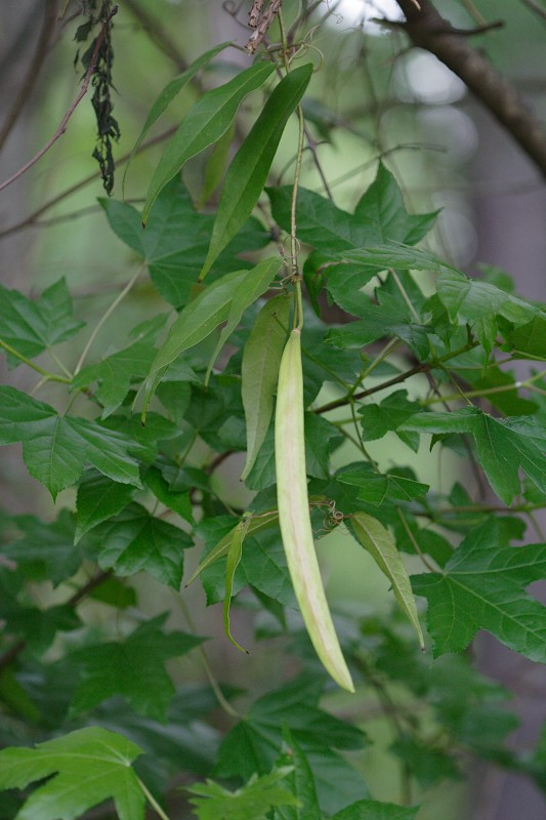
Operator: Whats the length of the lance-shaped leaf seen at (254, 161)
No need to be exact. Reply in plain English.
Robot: Lengthwise, the lance-shaped leaf seen at (254, 161) comes in at around 12 cm.
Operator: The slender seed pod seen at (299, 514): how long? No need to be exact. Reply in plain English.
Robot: Along its longest axis, the slender seed pod seen at (299, 514) measures 14 cm.
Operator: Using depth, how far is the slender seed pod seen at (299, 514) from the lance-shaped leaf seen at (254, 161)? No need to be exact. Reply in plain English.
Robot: Measured in 3D, the distance from the slender seed pod seen at (299, 514) to the lance-shaped leaf seen at (254, 161) is 20 cm.
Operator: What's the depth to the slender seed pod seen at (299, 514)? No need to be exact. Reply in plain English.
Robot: The distance between the lens and the slender seed pod seen at (299, 514) is 50 cm.
